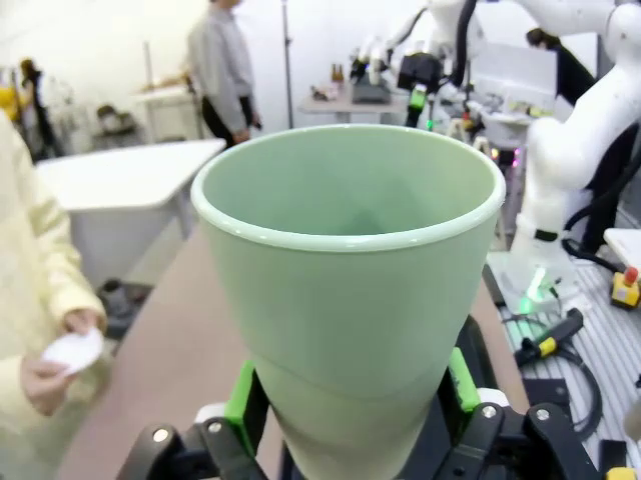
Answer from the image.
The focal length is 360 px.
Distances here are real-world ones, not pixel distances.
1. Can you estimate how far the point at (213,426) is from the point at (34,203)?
624 millimeters
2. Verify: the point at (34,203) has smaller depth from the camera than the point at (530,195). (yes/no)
yes
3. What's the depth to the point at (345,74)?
2554 millimeters
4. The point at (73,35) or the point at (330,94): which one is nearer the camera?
the point at (330,94)
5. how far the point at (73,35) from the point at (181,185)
3450 millimeters
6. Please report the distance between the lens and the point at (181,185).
1060 millimeters
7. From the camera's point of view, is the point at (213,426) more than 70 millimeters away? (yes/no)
yes
